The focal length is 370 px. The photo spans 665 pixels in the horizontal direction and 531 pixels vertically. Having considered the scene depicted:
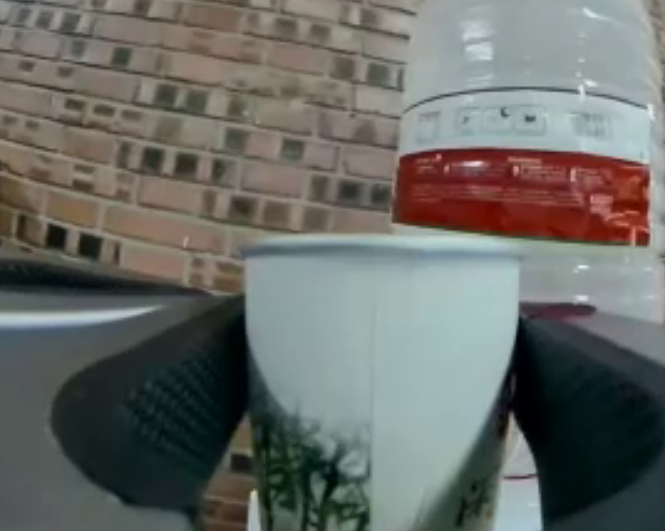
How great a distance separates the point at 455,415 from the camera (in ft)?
0.255

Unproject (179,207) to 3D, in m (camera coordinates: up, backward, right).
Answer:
(0.091, -0.657, -0.273)

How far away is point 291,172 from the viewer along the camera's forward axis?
2.165 ft

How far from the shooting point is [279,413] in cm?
8.6

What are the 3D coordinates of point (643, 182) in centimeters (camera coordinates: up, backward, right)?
(3.8, -19.4, 20.1)

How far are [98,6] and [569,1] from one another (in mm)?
843

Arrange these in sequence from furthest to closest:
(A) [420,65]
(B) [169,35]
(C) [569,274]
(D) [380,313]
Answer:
(B) [169,35], (A) [420,65], (C) [569,274], (D) [380,313]

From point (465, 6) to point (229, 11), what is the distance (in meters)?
0.573

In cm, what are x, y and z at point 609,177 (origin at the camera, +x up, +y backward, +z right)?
(4.2, -19.2, 17.0)

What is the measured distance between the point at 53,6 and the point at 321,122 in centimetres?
64.4

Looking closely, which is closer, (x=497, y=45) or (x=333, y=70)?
(x=497, y=45)

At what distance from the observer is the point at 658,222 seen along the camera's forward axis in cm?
20.8

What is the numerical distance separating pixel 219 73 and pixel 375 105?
1.004 feet

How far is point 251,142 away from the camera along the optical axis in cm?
64.7

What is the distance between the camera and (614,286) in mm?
203

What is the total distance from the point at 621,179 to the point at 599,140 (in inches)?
1.16

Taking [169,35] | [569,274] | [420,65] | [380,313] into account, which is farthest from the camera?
[169,35]

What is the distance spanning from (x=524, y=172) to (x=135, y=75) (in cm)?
70.7

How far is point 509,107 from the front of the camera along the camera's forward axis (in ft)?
0.679

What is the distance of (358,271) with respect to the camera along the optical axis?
0.227ft

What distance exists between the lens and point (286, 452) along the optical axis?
0.086 meters

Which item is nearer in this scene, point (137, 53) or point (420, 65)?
point (420, 65)

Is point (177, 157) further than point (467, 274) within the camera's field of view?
Yes
